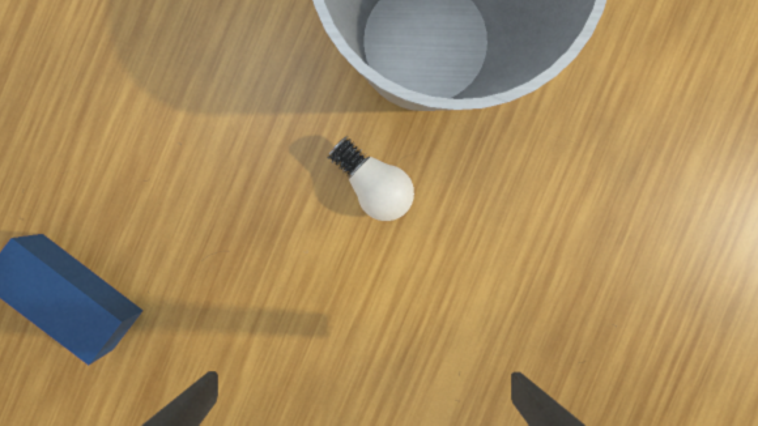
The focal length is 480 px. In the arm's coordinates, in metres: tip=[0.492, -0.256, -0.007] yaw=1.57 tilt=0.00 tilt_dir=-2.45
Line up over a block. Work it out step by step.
Block: pixel (60, 295)
Going straight down, the gripper lands at: (364, 332)
Gap right in the picture ≈ -0.128 m
Gap up in the picture ≈ 0.020 m
Picture right, in the arm's axes = (cos(yaw), sin(yaw)) = (cos(1.57), sin(1.57)) = (0.001, 1.000)
Picture up, in the arm's axes = (-sin(yaw), cos(yaw)) = (-1.000, 0.001)
Move = gap right × picture right + gap up × picture up = -0.128 × (0.001, 1.000) + 0.020 × (-1.000, 0.001) = (-0.020, -0.128) m
Target = tip + move = (0.492, -0.256) + (-0.020, -0.128) = (0.472, -0.384) m
Length of the move = √((-0.020)² + (-0.128)²) = 0.130 m
Lined up already (within 0.02 m)? 0.130 ≥ 0.02, so no
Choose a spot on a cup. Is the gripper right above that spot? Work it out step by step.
Cup: pixel (459, 21)
Going straight down, the gripper lands at: (364, 332)
Gap right in the picture ≈ 0.042 m
Gap up in the picture ≈ 0.142 m
Picture right, in the arm's axes = (cos(yaw), sin(yaw)) = (cos(1.57), sin(1.57)) = (0.001, 1.000)
Picture up, in the arm's axes = (-sin(yaw), cos(yaw)) = (-1.000, 0.001)
Move = gap right × picture right + gap up × picture up = 0.042 × (0.001, 1.000) + 0.142 × (-1.000, 0.001) = (-0.142, 0.042) m
Target = tip + move = (0.492, -0.256) + (-0.142, 0.042) = (0.350, -0.214) m
Length of the move = √((-0.142)² + 0.042²) = 0.148 m
Lined up (within 0.02 m)? 0.148 ≥ 0.02, so no
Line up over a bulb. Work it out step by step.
Bulb: pixel (374, 182)
Going straight down, the gripper lands at: (364, 332)
Gap right in the picture ≈ 0.004 m
Gap up in the picture ≈ 0.069 m
Picture right, in the arm's axes = (cos(yaw), sin(yaw)) = (cos(1.57), sin(1.57)) = (0.001, 1.000)
Picture up, in the arm's axes = (-sin(yaw), cos(yaw)) = (-1.000, 0.001)
Move = gap right × picture right + gap up × picture up = 0.004 × (0.001, 1.000) + 0.069 × (-1.000, 0.001) = (-0.069, 0.004) m
Target = tip + move = (0.492, -0.256) + (-0.069, 0.004) = (0.423, -0.252) m
Length of the move = √((-0.069)² + 0.004²) = 0.069 m
Lined up already (within 0.02 m)? 0.069 ≥ 0.02, so no
